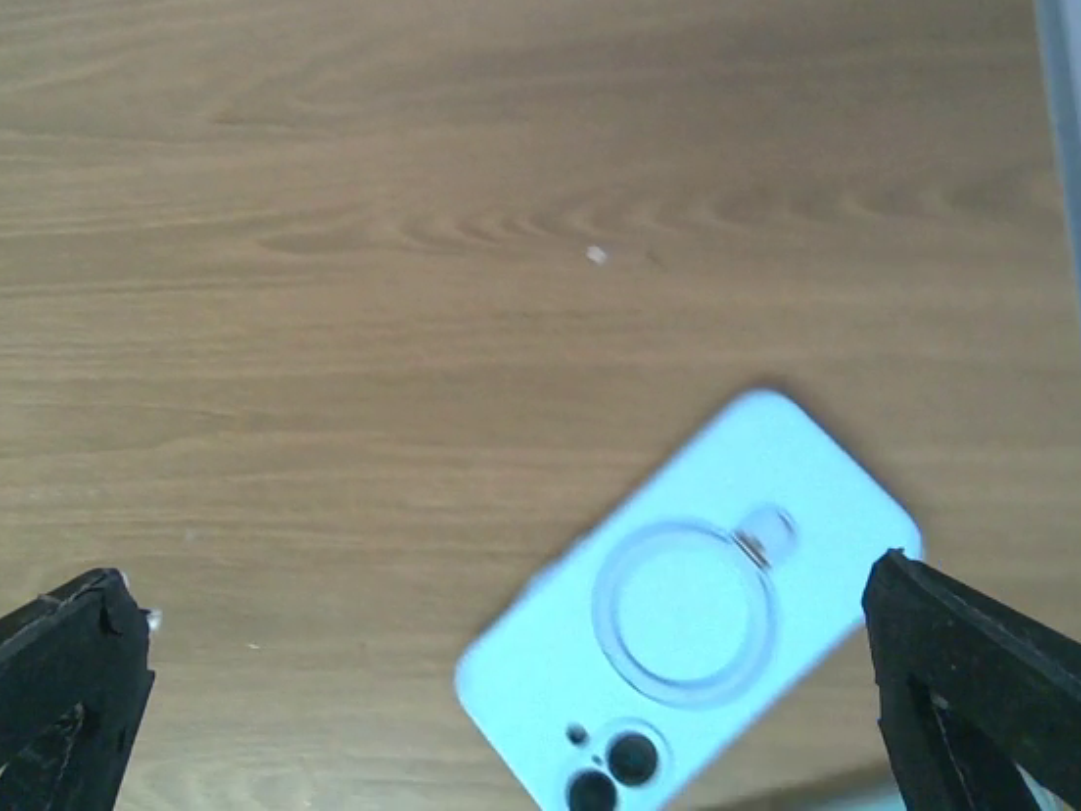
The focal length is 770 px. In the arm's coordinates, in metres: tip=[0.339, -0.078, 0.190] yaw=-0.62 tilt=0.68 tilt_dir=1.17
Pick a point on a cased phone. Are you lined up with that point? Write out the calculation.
Cased phone: pixel (649, 645)
Spot straight below the gripper: (595, 541)
Gap right in the image ~ 0.016 m
Gap up in the image ~ -0.033 m
Image right, in the arm's axes = (cos(yaw), sin(yaw)) = (cos(-0.62), sin(-0.62)) = (0.814, -0.581)
Image up, in the arm's axes = (-sin(yaw), cos(yaw)) = (0.581, 0.814)
Move = gap right * image right + gap up * image up = 0.016 * (0.814, -0.581) + (-0.033) * (0.581, 0.814) = (-0.006, -0.036) m
New position = tip + move = (0.339, -0.078) + (-0.006, -0.036) = (0.333, -0.114) m
Distance to move = sqrt((-0.006)**2 + (-0.036)**2) = 0.036 m
Lined up (within 0.02 m)? 0.036 >= 0.02, so no
